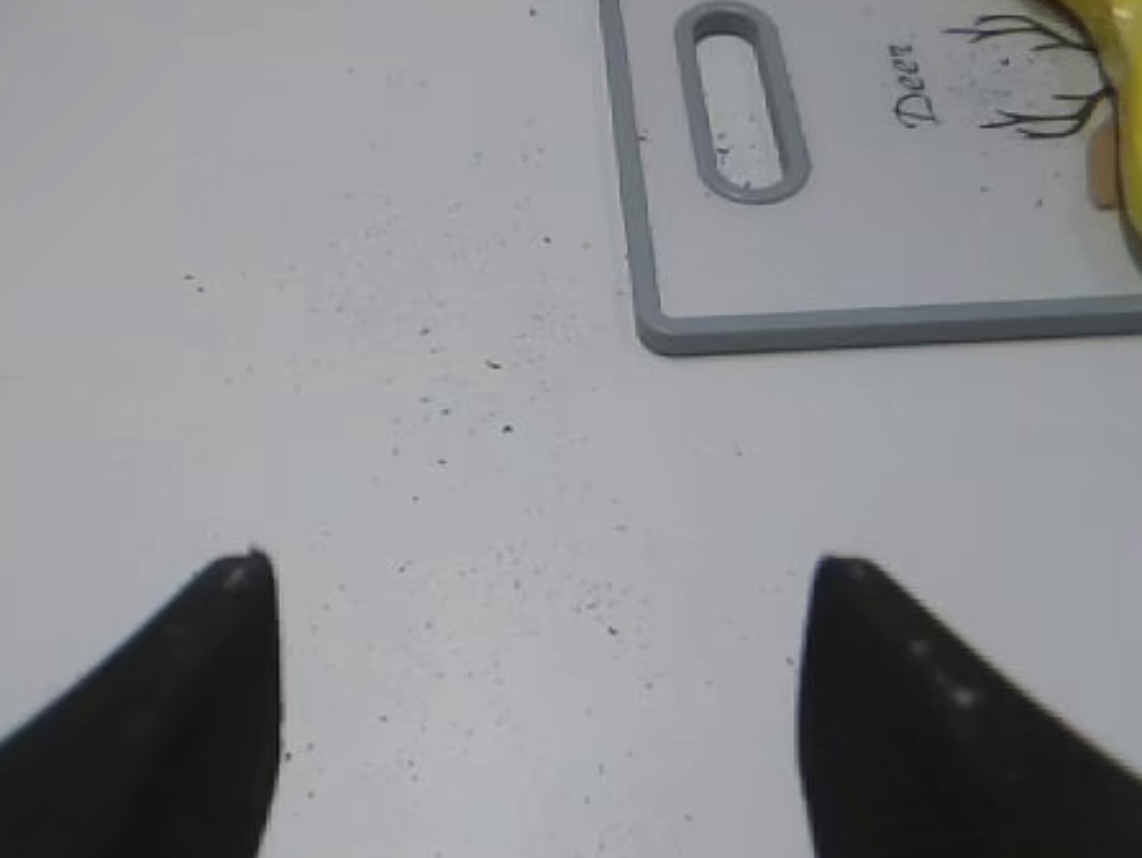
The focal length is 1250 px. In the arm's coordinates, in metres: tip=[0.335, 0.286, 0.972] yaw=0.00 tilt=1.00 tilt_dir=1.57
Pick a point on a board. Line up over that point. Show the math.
Board: pixel (923, 323)
Where the gripper would land: below the image
Error right in the image ≈ 0.127 m
Error up in the image ≈ 0.195 m
Image right, in the arm's axes = (cos(yaw), sin(yaw)) = (cos(0.00), sin(0.00)) = (1.000, 0.000)
Image up, in the arm's axes = (-sin(yaw), cos(yaw)) = (0.000, 1.000)
Move = error right × image right + error up × image up = 0.127 × (1.000, 0.000) + 0.195 × (0.000, 1.000) = (0.127, 0.195) m
Goal = tip + move = (0.335, 0.286) + (0.127, 0.195) = (0.462, 0.481) m
Distance to move = √(0.127² + 0.195²) = 0.233 m
Lined up before moving (within 0.02 m)? 0.233 ≥ 0.02, so no
